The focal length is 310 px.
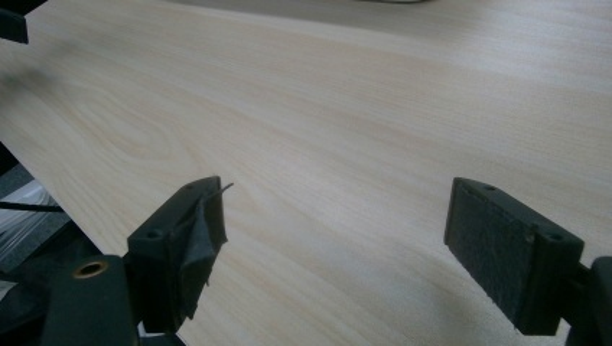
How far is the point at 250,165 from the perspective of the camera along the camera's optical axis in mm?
177

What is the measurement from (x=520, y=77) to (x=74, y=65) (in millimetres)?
353

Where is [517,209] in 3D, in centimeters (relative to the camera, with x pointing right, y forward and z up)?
(4.8, 7.0, -0.8)

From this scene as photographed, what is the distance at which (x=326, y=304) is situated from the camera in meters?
0.13

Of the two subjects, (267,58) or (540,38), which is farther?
(267,58)

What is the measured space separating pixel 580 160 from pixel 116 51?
34.3 cm

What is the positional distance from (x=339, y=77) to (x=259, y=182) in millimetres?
85

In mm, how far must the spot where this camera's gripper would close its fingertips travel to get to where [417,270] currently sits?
52

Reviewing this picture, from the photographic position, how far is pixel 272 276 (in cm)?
14.1

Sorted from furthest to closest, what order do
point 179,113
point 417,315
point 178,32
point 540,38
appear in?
point 178,32
point 179,113
point 540,38
point 417,315

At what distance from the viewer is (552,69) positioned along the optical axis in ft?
0.53

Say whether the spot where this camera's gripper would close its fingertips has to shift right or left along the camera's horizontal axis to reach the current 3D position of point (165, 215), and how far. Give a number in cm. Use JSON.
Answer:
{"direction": "left", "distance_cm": 4.2}

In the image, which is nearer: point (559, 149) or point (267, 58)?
point (559, 149)

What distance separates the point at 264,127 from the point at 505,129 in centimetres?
12.8

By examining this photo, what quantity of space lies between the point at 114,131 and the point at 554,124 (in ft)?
0.87

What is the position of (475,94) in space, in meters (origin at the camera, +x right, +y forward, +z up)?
(0.090, 0.166, 0.042)

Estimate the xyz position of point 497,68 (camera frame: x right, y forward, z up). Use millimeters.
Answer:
(105, 171, 57)

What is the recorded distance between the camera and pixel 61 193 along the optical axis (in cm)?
20.2

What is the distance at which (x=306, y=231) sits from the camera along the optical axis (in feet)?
0.49

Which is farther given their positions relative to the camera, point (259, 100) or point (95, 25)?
point (95, 25)

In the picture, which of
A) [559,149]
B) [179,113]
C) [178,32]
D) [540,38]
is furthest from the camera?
[178,32]

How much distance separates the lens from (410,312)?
0.12 m

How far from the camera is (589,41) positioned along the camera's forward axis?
16.6cm

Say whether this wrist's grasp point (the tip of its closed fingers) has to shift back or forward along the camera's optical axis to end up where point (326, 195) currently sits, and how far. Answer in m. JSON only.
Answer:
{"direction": "forward", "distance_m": 0.043}

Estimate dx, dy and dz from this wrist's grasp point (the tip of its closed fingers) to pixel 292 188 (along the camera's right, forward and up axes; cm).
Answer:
(-1.6, 5.0, -0.1)

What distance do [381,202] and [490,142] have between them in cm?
6.0

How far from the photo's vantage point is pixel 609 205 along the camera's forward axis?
12.3 cm
